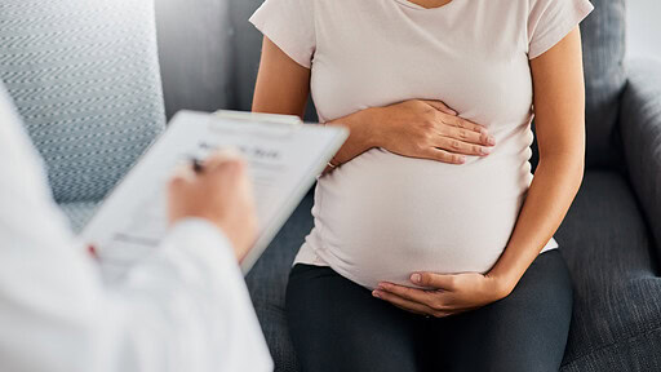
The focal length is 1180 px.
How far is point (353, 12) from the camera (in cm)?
161.6
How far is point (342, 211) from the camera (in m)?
1.602
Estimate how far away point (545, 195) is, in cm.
158.2
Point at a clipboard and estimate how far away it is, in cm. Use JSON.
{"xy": [199, 137], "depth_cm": 124.4}
